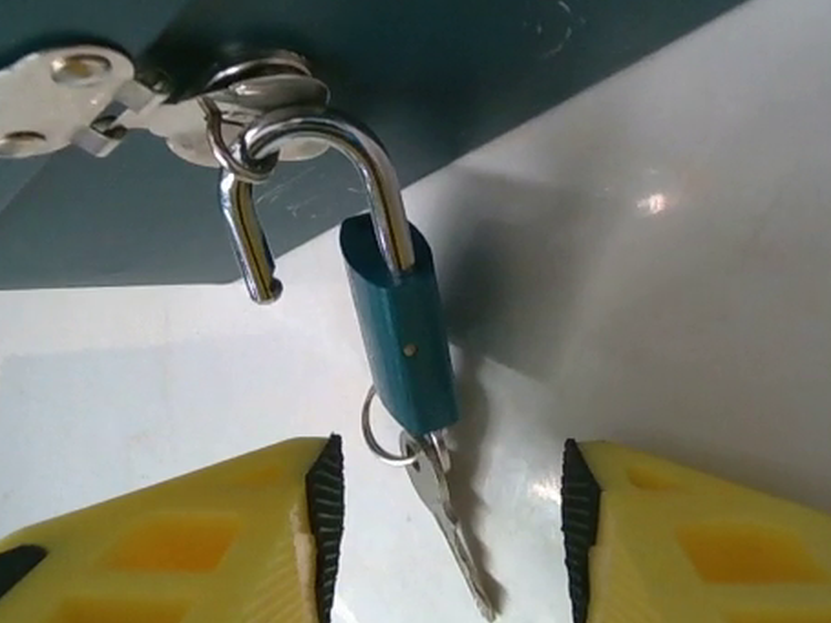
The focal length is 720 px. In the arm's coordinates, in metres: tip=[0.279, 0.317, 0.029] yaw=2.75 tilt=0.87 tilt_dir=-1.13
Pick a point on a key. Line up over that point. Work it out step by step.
Key: at (455, 538)
Spot straight below the gripper: (525, 452)
Offset right in the image: about -0.010 m
Offset up in the image: about -0.014 m
Image right, in the arm's axes = (cos(yaw), sin(yaw)) = (cos(2.75), sin(2.75)) = (-0.924, 0.382)
Image up, in the arm's axes = (-sin(yaw), cos(yaw)) = (-0.382, -0.924)
Move = offset right * image right + offset up * image up = -0.010 * (-0.924, 0.382) + (-0.014) * (-0.382, -0.924) = (0.015, 0.009) m
Goal = tip + move = (0.279, 0.317) + (0.015, 0.009) = (0.294, 0.326) m
Distance to move = sqrt(0.015^2 + 0.009^2) = 0.017 m
Already lined up (within 0.02 m)? 0.017 < 0.02, so yes
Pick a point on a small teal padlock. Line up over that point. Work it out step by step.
Small teal padlock: at (402, 327)
Spot straight below the gripper: (525, 452)
Offset right in the image: about -0.004 m
Offset up in the image: about 0.019 m
Image right, in the arm's axes = (cos(yaw), sin(yaw)) = (cos(2.75), sin(2.75)) = (-0.924, 0.382)
Image up, in the arm's axes = (-sin(yaw), cos(yaw)) = (-0.382, -0.924)
Move = offset right * image right + offset up * image up = -0.004 * (-0.924, 0.382) + 0.019 * (-0.382, -0.924) = (-0.004, -0.019) m
Goal = tip + move = (0.279, 0.317) + (-0.004, -0.019) = (0.275, 0.298) m
Distance to move = sqrt((-0.004)^2 + (-0.019)^2) = 0.019 m
Already lined up (within 0.02 m)? 0.019 < 0.02, so yes
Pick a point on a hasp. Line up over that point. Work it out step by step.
Hasp: at (64, 99)
Spot straight below the gripper: (525, 452)
Offset right in the image: about -0.003 m
Offset up in the image: about 0.042 m
Image right, in the arm's axes = (cos(yaw), sin(yaw)) = (cos(2.75), sin(2.75)) = (-0.924, 0.382)
Image up, in the arm's axes = (-sin(yaw), cos(yaw)) = (-0.382, -0.924)
Move = offset right * image right + offset up * image up = -0.003 * (-0.924, 0.382) + 0.042 * (-0.382, -0.924) = (-0.013, -0.040) m
Goal = tip + move = (0.279, 0.317) + (-0.013, -0.040) = (0.266, 0.277) m
Distance to move = sqrt((-0.013)^2 + (-0.040)^2) = 0.042 m
Already lined up (within 0.02 m)? 0.042 >= 0.02, so no
